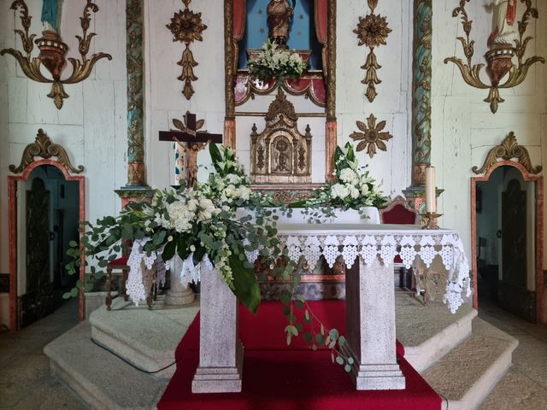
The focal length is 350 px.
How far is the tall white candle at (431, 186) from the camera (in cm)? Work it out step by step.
Edge pixels: (429, 165), (431, 213)
True size ~ 32.3 cm
Size in the image = sqrt((431 - 429)**2 + (213 - 165)**2) = 48 px
Distance = focal length * true size / size in the image = 350 * 32.3 / 48 = 235.5 cm
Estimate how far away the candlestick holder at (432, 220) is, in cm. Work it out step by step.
Edge pixels: (420, 215), (442, 215)
True size ~ 15.3 cm
Size in the image = 442 - 420 = 22 px
Distance = focal length * true size / size in the image = 350 * 15.3 / 22 = 243.4 cm
